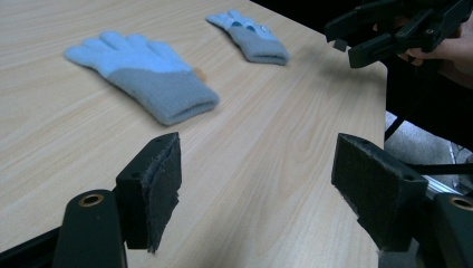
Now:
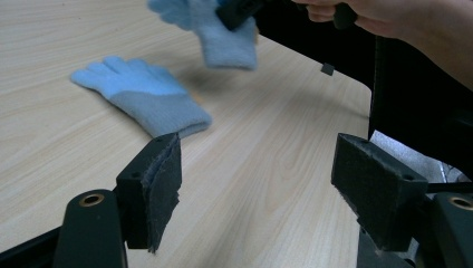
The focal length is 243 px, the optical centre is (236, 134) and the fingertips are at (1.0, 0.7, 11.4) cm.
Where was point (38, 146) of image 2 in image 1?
[31, 129]
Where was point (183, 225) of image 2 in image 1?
[191, 213]
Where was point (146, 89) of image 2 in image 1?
[147, 67]
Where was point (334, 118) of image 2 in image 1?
[349, 97]
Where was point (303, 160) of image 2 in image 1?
[318, 141]
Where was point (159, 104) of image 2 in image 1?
[162, 82]
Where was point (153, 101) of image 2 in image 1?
[155, 79]
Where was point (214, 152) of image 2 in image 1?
[223, 133]
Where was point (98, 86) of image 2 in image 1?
[95, 64]
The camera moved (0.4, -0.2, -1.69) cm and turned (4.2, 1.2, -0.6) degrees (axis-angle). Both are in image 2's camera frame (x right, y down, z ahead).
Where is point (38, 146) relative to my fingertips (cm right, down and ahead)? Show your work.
Match in image 1: (31, 129)
Lens distortion: small
With the camera's turn undone = (31, 129) rotated by (-4.2, -1.2, 0.6) degrees = (22, 145)
Shift in x = 22 - 38 = -16 px
Pixels from centre = 22 - 236 = -214 px
Depth = (focal length * move right - pixels from centre * move ahead) / shift = (243 * 0.4 - (-214) * (-1.69)) / (-16) = (97.2 - 361.66) / (-16) = -264.46 / (-16) = 16.5 cm
Right of the camera ≈ -13.6 cm
Down from the camera ≈ 0.9 cm
From the fingertips = (right, down, depth) - fingertips = (-13.6, 0.9, 16.5) - (1.0, 0.7, 11.4) = (-14.6, 0.2, 5.1) cm
Between the fingers? no
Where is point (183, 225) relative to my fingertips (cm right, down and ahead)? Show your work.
Match in image 1: (191, 213)
Lens distortion: small
With the camera's turn undone = (191, 213) rotated by (-4.2, -1.2, 0.6) degrees = (183, 233)
Shift in y = 233 - 225 = 8 px, too small to triangulate
Estimated depth ≈ 15.4 cm
Right of the camera = (x - centre x) * depth / focal length = (183 - 236) * 15.4 / 243 = -3.4 cm
Down from the camera = (y - centre y) * depth / focal length = (225 - 134) * 15.4 / 243 = 5.8 cm
From the fingertips = (right, down, depth) - fingertips = (-3.4, 5.8, 15.4) - (1.0, 0.7, 11.4) = (-4.4, 5.1, 4.0) cm
Between the fingers? no
